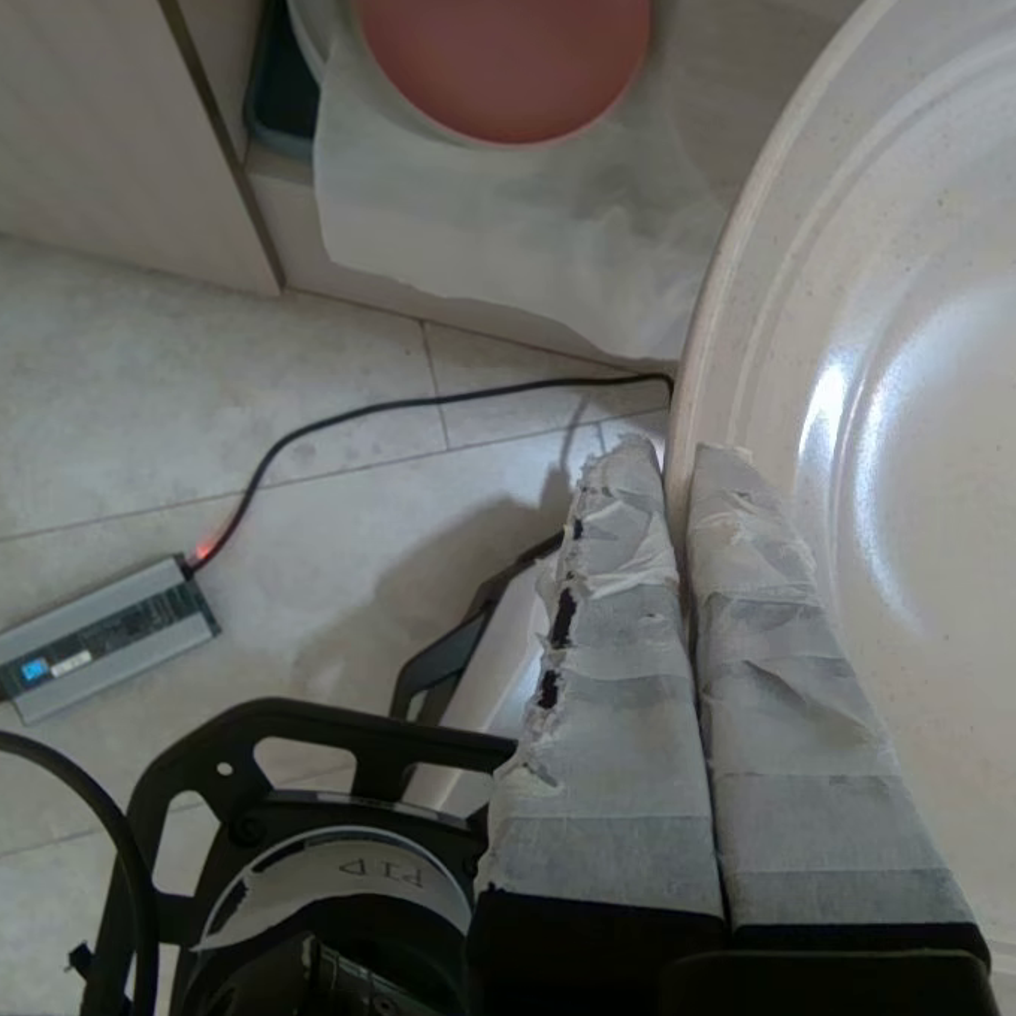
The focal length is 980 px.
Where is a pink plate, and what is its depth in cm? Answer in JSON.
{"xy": [502, 51], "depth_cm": 66.0}
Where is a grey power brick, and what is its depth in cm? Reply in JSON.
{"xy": [102, 637], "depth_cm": 104.8}
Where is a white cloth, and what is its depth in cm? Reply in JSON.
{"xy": [529, 223], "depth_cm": 69.7}
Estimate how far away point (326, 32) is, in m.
0.625
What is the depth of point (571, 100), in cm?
66.6
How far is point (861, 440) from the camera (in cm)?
16.3
